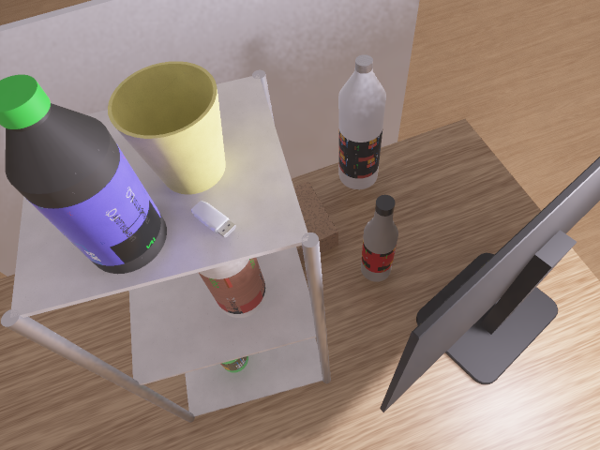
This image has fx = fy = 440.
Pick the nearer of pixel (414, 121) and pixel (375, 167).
pixel (375, 167)
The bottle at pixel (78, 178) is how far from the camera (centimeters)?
approx. 27.0 centimetres
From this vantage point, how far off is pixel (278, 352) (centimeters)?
approx. 81.0 centimetres
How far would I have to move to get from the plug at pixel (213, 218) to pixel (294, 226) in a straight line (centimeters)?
approx. 6.9 centimetres
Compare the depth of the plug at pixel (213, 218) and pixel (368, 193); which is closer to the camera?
the plug at pixel (213, 218)
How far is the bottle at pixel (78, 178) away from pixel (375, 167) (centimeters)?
approx. 75.0 centimetres
